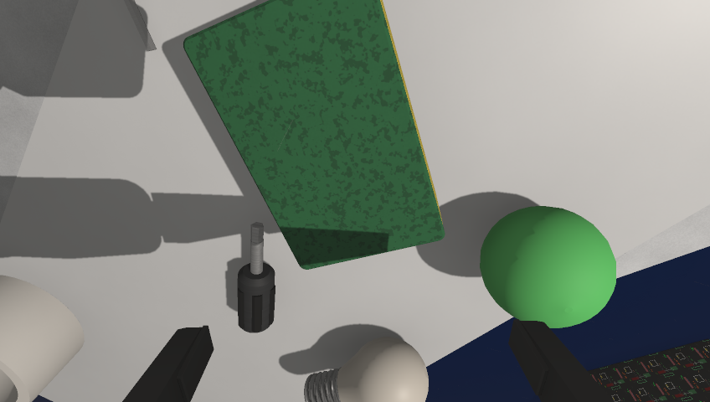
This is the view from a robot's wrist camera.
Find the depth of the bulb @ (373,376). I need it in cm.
About 20.3 centimetres.
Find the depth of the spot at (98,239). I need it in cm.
About 22.5 centimetres.
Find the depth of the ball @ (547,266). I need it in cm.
About 13.9 centimetres.
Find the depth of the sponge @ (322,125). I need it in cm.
About 13.1 centimetres.
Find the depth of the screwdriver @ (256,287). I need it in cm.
About 20.0 centimetres.
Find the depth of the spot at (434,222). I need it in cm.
About 14.7 centimetres.
